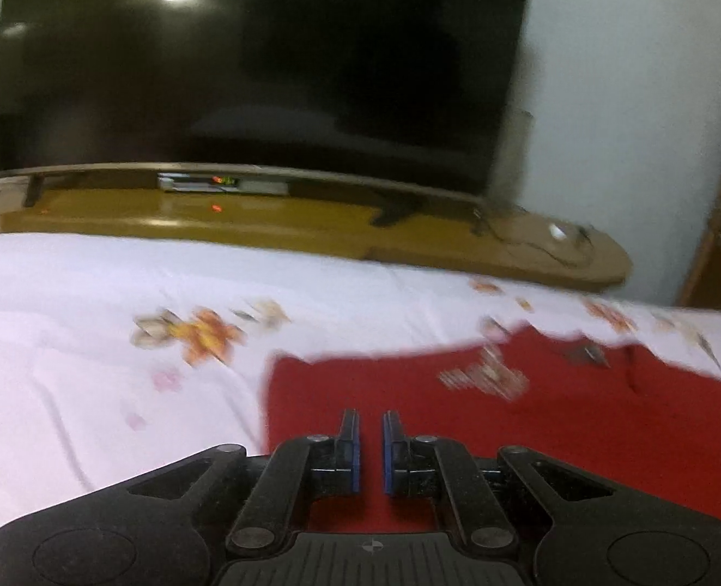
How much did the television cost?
I can't tell the television's price from this photo.
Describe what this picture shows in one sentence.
A black gripper points toward a red cloth lying on a white floral sheet, with a large dark TV on a wooden stand in the background.
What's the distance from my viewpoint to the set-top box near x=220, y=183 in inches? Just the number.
30.3
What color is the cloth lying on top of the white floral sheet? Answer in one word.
Red
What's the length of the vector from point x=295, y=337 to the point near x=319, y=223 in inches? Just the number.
18.8
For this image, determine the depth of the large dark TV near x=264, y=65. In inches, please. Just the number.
25.9
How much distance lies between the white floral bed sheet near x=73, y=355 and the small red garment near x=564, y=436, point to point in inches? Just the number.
11.5
